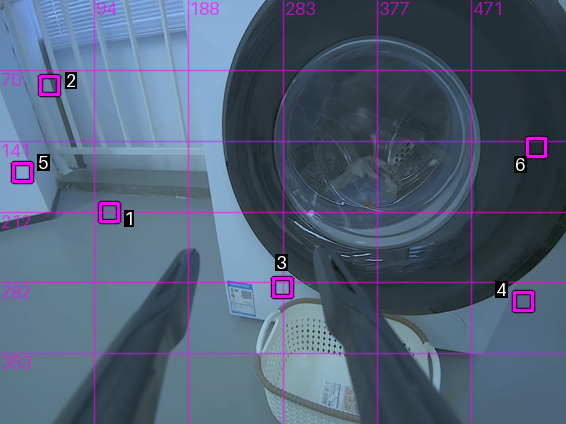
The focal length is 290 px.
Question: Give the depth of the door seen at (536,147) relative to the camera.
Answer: 363 millimetres or so.

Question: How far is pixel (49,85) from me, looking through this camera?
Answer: Looks like 1502 millimetres.

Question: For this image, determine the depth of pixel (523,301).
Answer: Roughly 762 millimetres.

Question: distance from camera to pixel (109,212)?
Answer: 1365 millimetres, roughly.

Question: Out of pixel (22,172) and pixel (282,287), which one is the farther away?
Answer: Pixel (22,172) sits farther back.

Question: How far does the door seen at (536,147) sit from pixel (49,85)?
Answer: approx 2107 millimetres

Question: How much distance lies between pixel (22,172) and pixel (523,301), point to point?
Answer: My estimate is 1921 millimetres.

